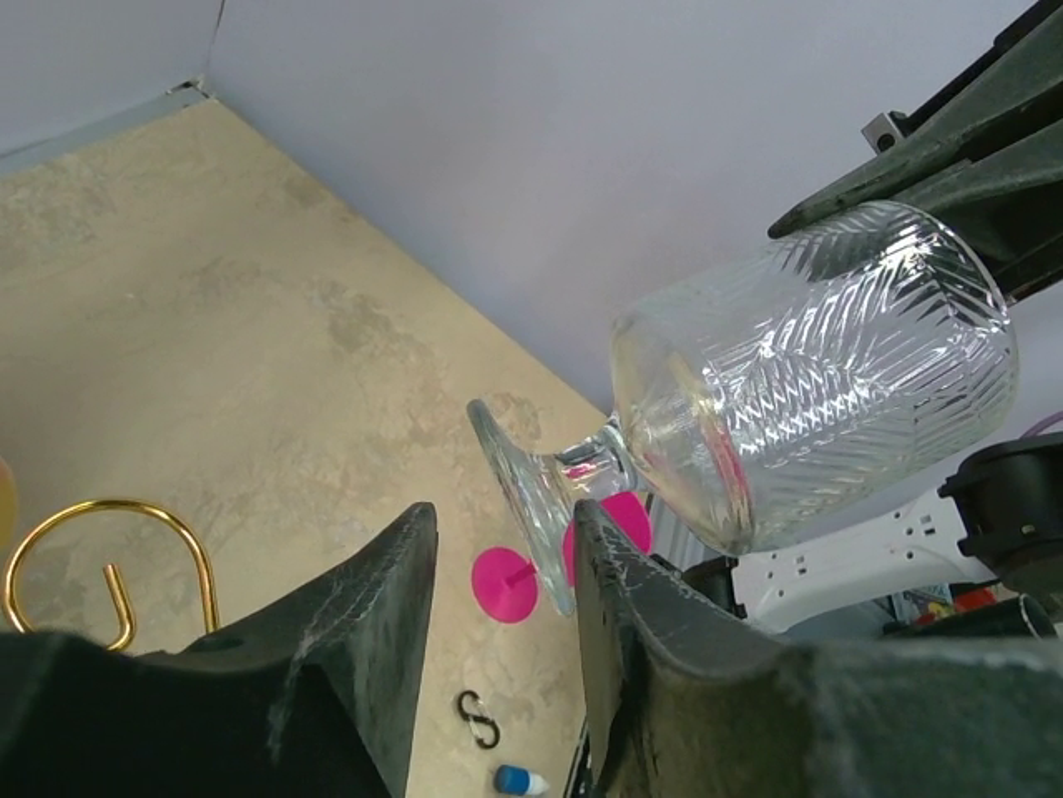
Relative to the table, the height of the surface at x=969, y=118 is 51.6 cm.
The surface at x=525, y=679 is 0.0 cm above the table.
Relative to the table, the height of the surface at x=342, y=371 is 0.0 cm.
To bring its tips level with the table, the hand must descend 41.1 cm.
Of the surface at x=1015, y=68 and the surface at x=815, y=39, the surface at x=815, y=39 is lower.
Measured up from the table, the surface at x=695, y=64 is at 36.9 cm.
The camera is 52.6 cm above the table.
